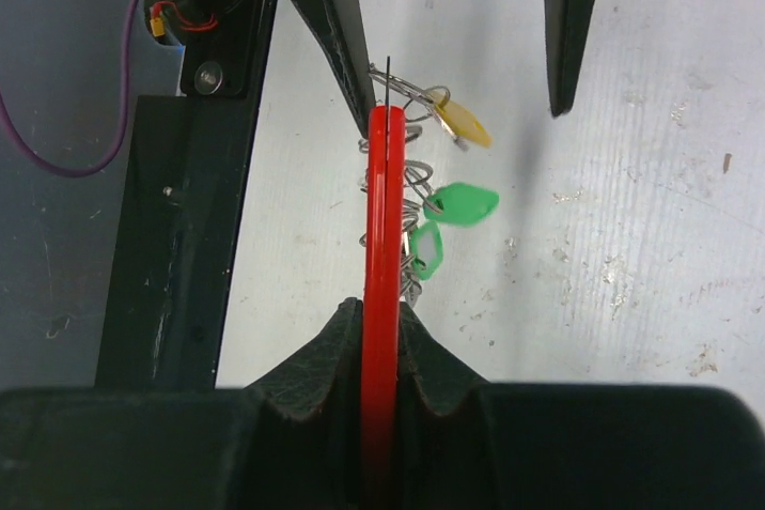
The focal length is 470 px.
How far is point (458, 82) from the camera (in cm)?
34.1
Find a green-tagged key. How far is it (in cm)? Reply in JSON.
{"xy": [465, 202], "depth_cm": 33.4}
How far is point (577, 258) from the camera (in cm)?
30.8
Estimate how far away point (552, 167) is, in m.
0.316
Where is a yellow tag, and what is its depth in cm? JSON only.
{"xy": [455, 114], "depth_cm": 34.0}
